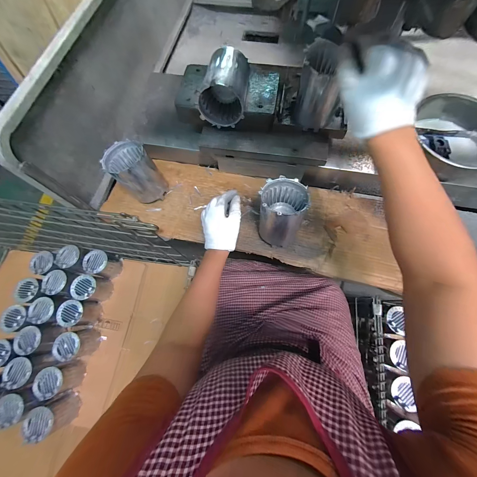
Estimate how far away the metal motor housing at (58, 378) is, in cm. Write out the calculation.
Endpoints: (31, 391), (86, 366)
Real size: about 20.0 cm
Size in the image = sqrt((86 - 31)^2 + (391 - 366)^2) = 60 px
Focal length: about 220 px
Depth = focal length * real size / size in the image = 220 * 20.0 / 60 = 73.3 cm
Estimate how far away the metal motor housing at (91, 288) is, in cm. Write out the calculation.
Endpoints: (69, 287), (113, 289)
Real size: about 16.5 cm
Size in the image = sqrt((113 - 69)^2 + (289 - 287)^2) = 44 px
Depth = focal length * real size / size in the image = 220 * 16.5 / 44 = 82.5 cm
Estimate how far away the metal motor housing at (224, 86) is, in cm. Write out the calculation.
Endpoints: (231, 46), (217, 127)
Real size: about 17.1 cm
Size in the image = sqrt((231 - 217)^2 + (127 - 46)^2) = 82 px
Depth = focal length * real size / size in the image = 220 * 17.1 / 82 = 45.9 cm
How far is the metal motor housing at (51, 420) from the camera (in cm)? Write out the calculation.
Endpoints: (21, 435), (80, 398)
Real size: about 21.7 cm
Size in the image = sqrt((80 - 21)^2 + (435 - 398)^2) = 70 px
Depth = focal length * real size / size in the image = 220 * 21.7 / 70 = 68.2 cm
